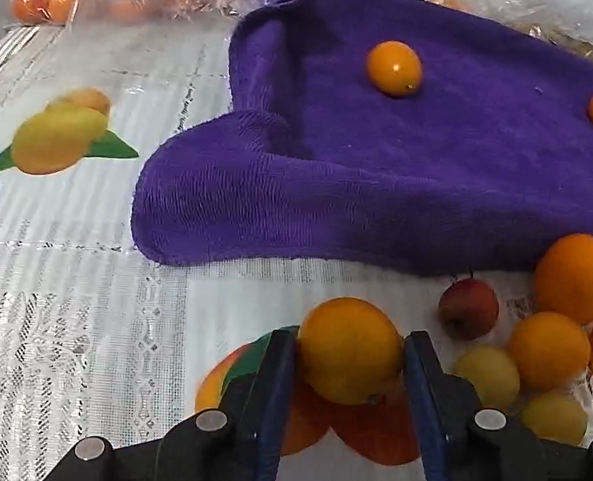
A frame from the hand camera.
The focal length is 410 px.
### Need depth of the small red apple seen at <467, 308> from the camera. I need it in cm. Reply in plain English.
The small red apple seen at <467, 308> appears at a camera distance of 13.7 cm.

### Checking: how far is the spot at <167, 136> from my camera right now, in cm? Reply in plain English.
The spot at <167, 136> is at a depth of 19.1 cm.

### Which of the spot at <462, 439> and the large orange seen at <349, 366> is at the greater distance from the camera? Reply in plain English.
Of the spot at <462, 439> and the large orange seen at <349, 366>, the more distant from the viewpoint is the large orange seen at <349, 366>.

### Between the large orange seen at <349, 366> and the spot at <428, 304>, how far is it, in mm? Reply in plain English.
The straight-line distance between the spot at <428, 304> and the large orange seen at <349, 366> is 63 mm.

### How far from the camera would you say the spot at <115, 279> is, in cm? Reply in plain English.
From where the picture was taken, the spot at <115, 279> is about 14.6 cm away.

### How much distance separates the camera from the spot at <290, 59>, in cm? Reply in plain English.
The spot at <290, 59> has a depth from the camera of 21.4 cm.

